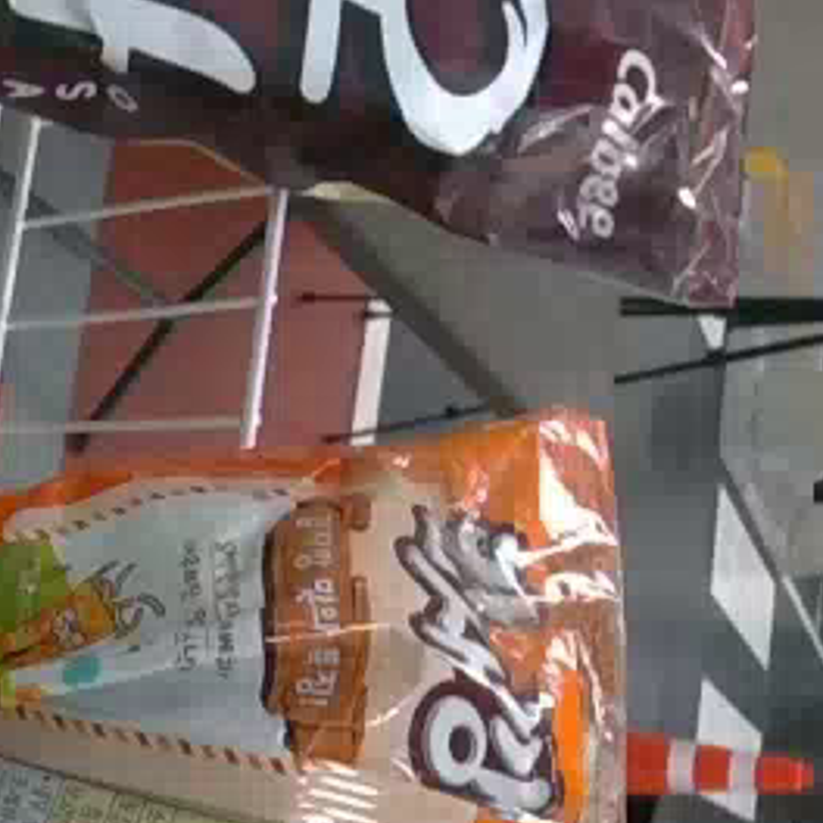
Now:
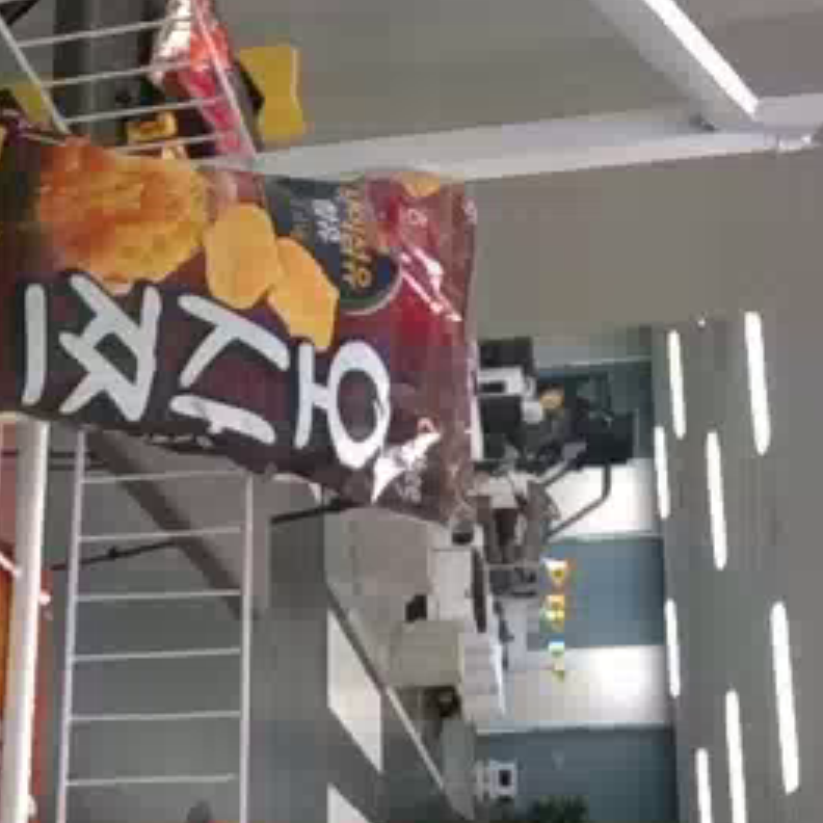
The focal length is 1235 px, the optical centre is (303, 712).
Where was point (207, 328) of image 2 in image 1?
out of view
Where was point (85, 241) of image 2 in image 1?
out of view
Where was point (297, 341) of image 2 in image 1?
out of view
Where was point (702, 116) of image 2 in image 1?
out of view
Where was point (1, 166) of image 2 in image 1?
out of view
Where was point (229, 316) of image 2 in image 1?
out of view
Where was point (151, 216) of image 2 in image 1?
out of view
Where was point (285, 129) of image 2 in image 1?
out of view
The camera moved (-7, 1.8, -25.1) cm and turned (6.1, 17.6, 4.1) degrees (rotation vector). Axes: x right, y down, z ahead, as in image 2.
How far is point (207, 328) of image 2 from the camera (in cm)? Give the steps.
Same point in image 1: out of view, so can't triangulate
Estimated depth ≈ 44.0 cm
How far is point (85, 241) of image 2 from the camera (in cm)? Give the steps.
Same point in image 1: out of view, so can't triangulate
Estimated depth ≈ 42.3 cm
